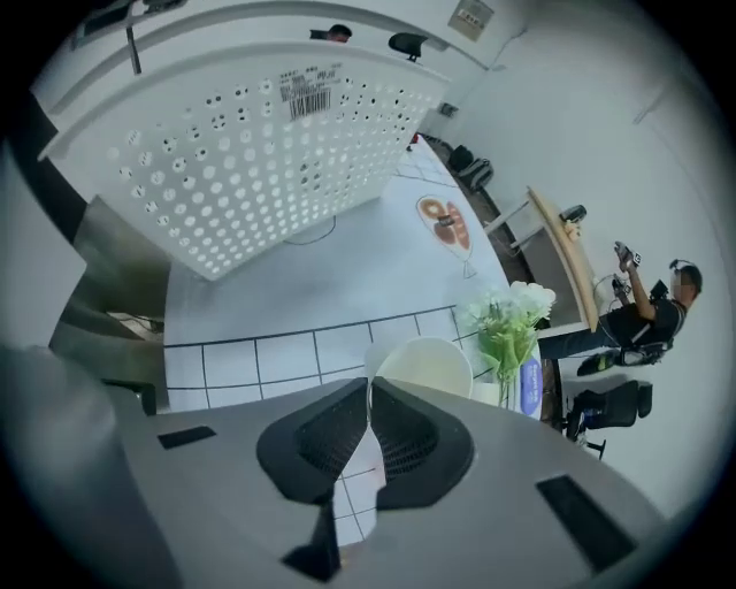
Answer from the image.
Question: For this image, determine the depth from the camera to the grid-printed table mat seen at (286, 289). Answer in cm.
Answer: approximately 20.5 centimetres

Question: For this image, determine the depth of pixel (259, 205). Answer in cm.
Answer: approximately 14.2 centimetres

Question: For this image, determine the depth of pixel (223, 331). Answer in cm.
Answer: approximately 16.8 centimetres

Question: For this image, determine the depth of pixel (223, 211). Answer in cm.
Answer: approximately 11.7 centimetres

